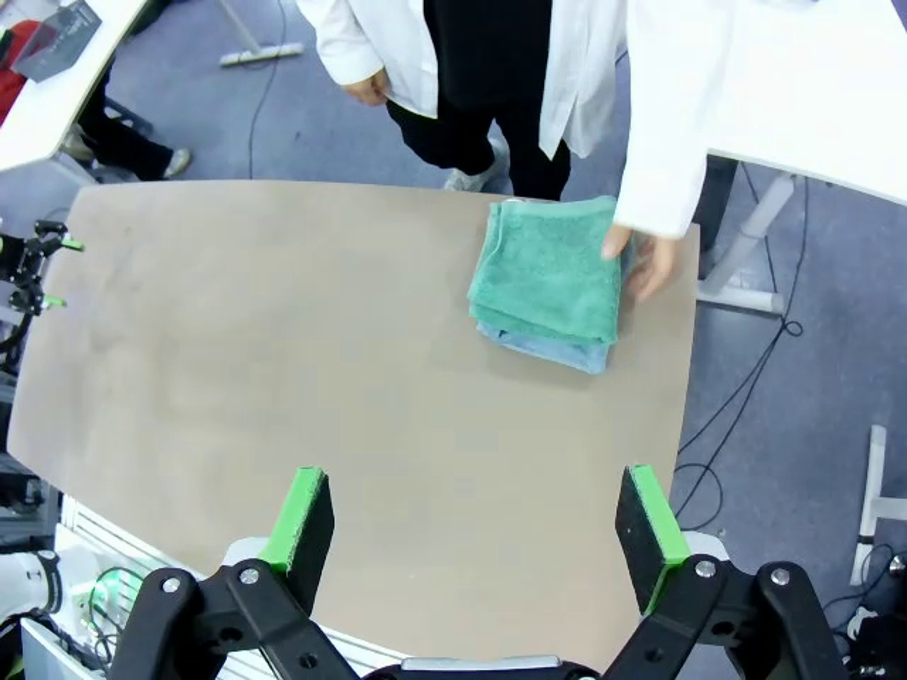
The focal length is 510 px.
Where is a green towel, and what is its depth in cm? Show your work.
Position in the image: (543, 282)
Opposite edges: (476, 270), (620, 270)
Size in the image = 620 - 476 = 144 px
Actual size: about 15.9 cm
Depth = focal length * actual size / size in the image = 510 * 15.9 / 144 = 56.3 cm
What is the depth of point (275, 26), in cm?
211.5
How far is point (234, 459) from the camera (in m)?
0.652
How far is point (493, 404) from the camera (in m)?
0.600
